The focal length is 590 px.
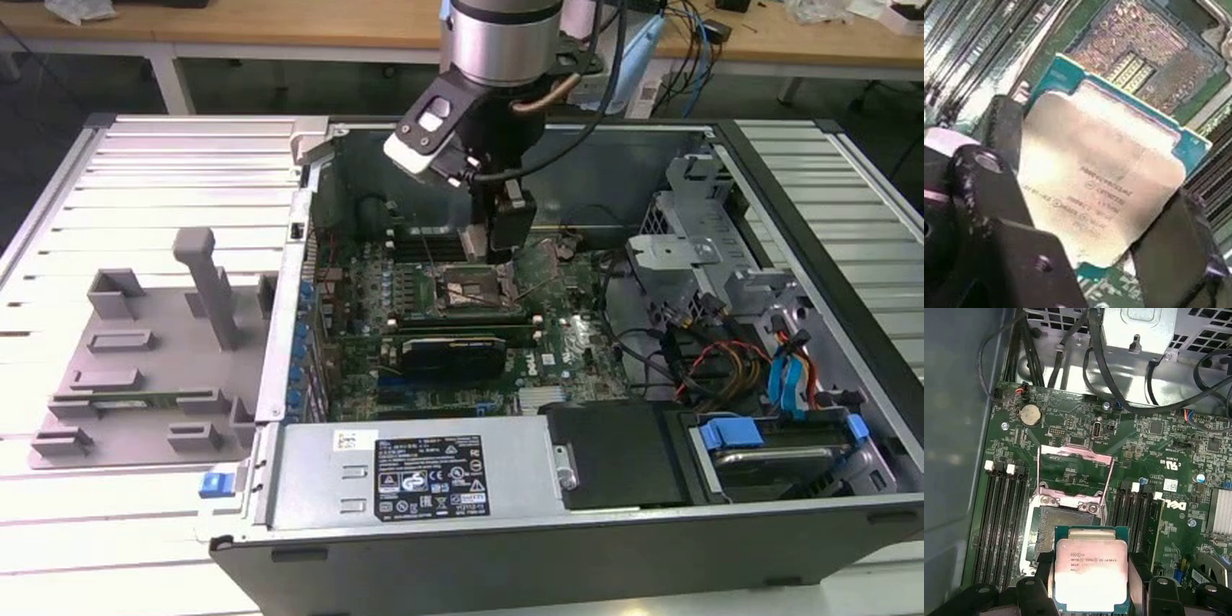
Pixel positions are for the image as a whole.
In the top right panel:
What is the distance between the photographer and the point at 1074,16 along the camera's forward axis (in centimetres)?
22.5

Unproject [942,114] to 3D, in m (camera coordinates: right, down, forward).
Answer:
(-0.055, -0.016, 0.238)

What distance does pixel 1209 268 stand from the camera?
0.124 meters

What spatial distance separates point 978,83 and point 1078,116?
10.8 cm

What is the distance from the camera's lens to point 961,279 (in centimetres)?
9.2

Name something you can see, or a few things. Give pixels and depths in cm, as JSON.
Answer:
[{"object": "cpu", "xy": [1105, 179], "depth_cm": 14.5}]

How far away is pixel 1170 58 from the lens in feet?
0.763

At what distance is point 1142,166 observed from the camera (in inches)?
5.67

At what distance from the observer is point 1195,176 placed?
0.260 metres

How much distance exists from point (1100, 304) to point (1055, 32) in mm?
141

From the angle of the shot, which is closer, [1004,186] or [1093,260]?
[1004,186]

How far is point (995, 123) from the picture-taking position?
0.132 metres

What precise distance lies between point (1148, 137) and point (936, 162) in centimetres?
5.2

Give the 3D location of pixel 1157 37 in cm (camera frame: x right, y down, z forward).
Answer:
(3.0, -4.4, 22.9)

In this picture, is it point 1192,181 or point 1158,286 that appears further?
point 1192,181

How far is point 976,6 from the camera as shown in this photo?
22.1 centimetres

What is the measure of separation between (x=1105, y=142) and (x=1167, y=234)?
27 millimetres

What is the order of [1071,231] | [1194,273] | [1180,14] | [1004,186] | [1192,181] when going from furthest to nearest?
[1192,181] → [1180,14] → [1071,231] → [1194,273] → [1004,186]
